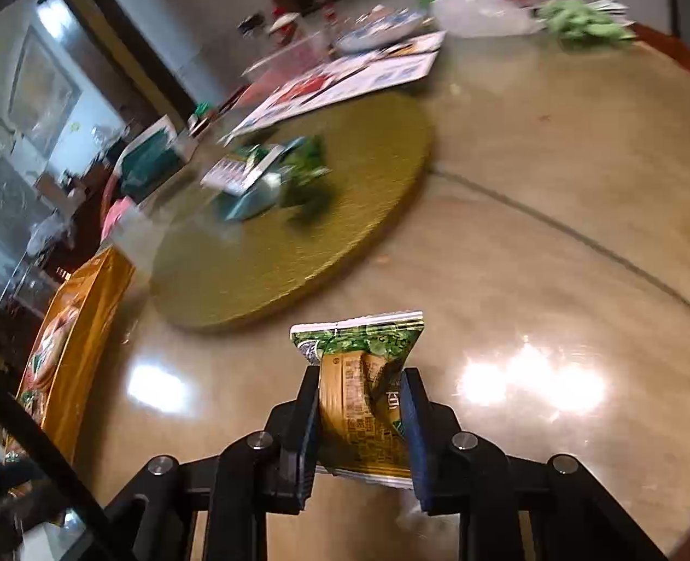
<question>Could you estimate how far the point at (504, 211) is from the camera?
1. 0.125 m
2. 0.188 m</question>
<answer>2.</answer>
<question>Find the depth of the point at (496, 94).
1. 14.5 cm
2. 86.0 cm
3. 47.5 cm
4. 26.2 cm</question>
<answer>4.</answer>
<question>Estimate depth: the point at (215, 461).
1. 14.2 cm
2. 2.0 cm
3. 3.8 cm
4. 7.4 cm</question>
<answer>4.</answer>
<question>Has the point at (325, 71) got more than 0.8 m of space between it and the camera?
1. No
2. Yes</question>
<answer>1.</answer>
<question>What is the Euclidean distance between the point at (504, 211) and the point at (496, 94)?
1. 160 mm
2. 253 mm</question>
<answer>1.</answer>
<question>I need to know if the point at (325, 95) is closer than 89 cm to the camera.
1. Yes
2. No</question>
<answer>1.</answer>
